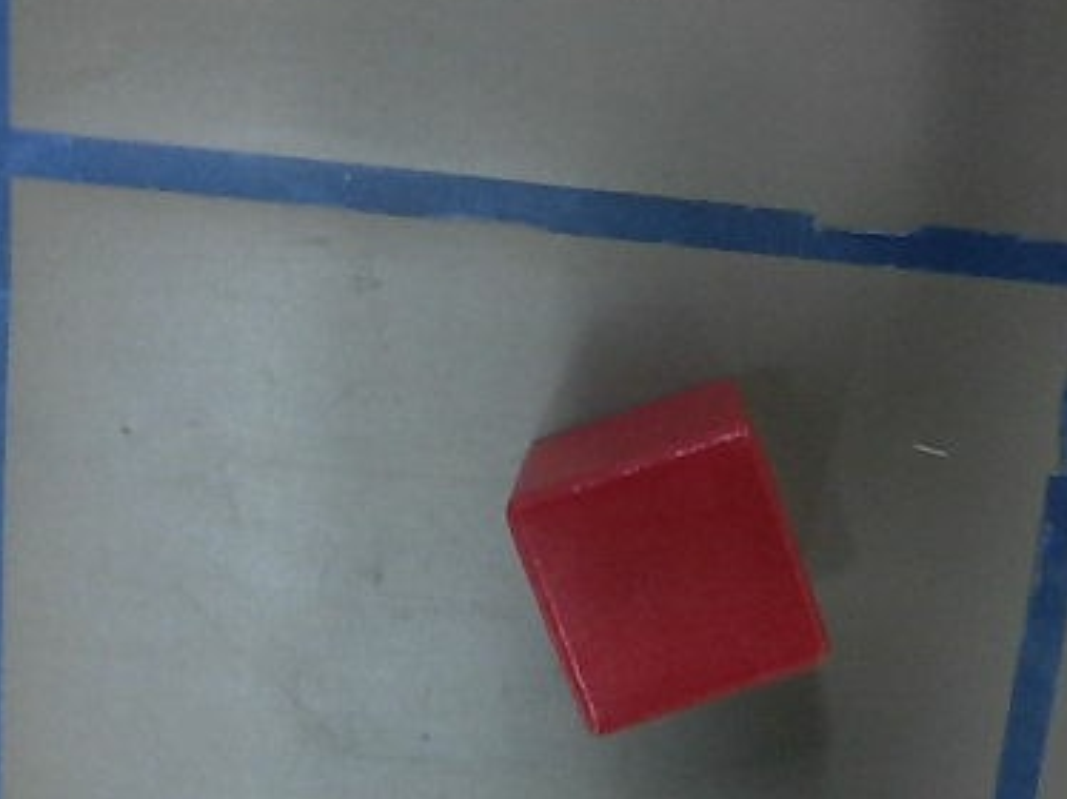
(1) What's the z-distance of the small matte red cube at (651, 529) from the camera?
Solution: 23.7 cm
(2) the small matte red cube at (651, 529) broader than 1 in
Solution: yes
